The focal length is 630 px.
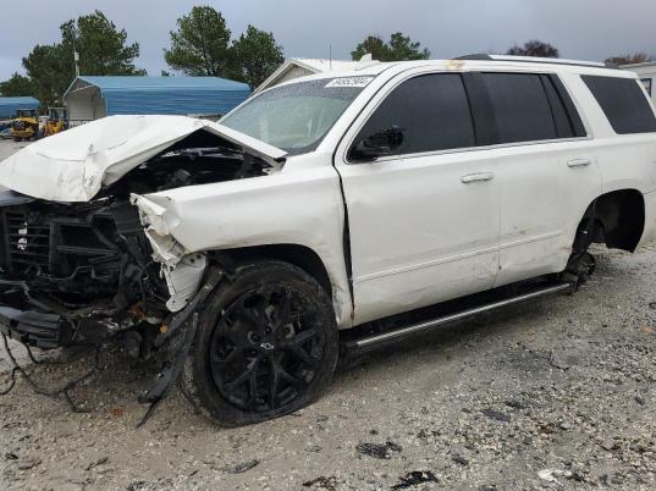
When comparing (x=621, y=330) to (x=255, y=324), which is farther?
(x=621, y=330)

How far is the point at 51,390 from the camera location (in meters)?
3.86

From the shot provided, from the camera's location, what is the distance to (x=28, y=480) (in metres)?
2.94

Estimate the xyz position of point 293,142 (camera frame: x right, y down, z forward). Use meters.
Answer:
(-0.21, -0.62, 3.78)

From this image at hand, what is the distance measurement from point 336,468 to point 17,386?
221 cm

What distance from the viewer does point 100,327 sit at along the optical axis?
3.13m

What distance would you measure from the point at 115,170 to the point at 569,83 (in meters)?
3.46

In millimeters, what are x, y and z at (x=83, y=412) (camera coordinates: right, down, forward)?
(-1405, 959, 3573)

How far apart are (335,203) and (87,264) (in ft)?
4.59

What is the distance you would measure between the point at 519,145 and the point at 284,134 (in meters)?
1.65

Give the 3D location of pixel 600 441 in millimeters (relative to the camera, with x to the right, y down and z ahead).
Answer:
(1379, 993, 3167)

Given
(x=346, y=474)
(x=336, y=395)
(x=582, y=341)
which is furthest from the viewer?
(x=582, y=341)

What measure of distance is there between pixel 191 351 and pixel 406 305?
1.42 m

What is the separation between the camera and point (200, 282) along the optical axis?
3.12 m

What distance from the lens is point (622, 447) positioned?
3.11m

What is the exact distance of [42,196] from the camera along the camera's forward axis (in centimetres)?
340

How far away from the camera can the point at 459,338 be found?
15.1 feet

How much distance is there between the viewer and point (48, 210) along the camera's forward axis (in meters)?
3.57

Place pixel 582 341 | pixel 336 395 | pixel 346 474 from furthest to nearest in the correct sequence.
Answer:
pixel 582 341, pixel 336 395, pixel 346 474

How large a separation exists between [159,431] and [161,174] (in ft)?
5.01

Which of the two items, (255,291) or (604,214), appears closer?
(255,291)

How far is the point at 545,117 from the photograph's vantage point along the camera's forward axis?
15.1 feet

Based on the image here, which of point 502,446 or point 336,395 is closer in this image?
point 502,446
